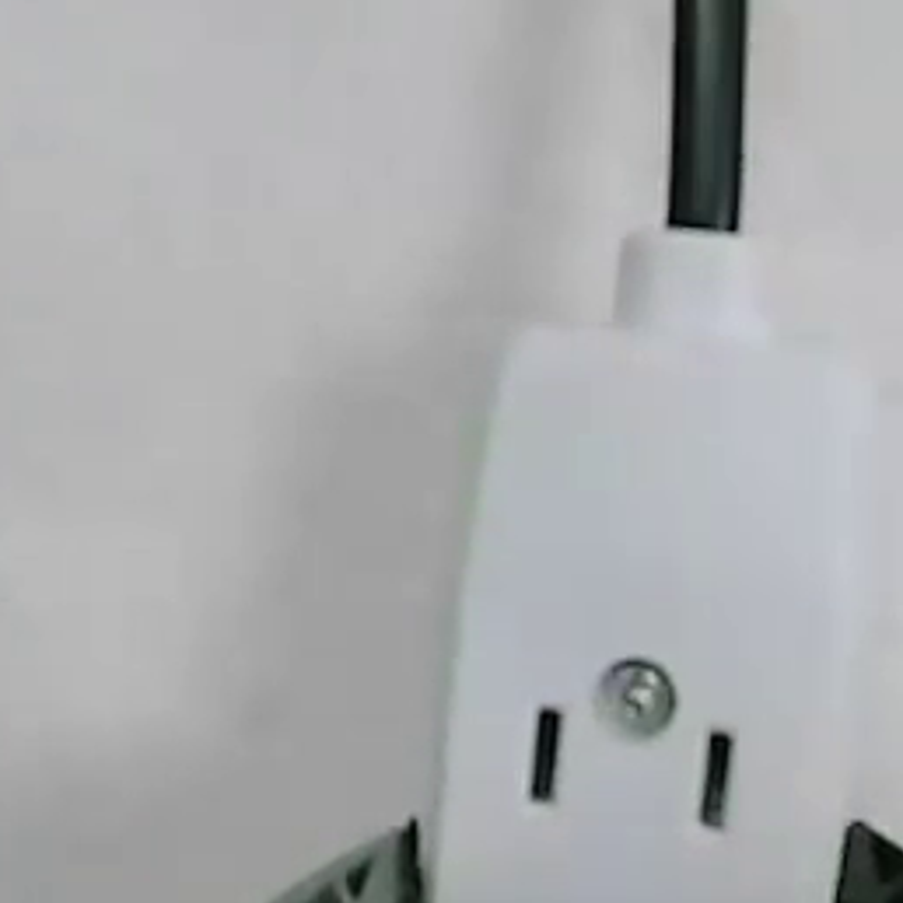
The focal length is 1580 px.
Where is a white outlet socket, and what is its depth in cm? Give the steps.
Pixel: (656, 607)
Endpoints: (451, 619), (866, 658)
Apparent size = sqrt((866 - 451)**2 + (658 - 619)**2) = 417 px
True size ~ 2.8 cm
Distance from the camera = focal length * true size / apparent size = 1580 * 2.8 / 417 = 10.6 cm
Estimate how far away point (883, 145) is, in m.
0.137
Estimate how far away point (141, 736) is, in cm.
16.2
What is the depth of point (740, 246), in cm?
11.1
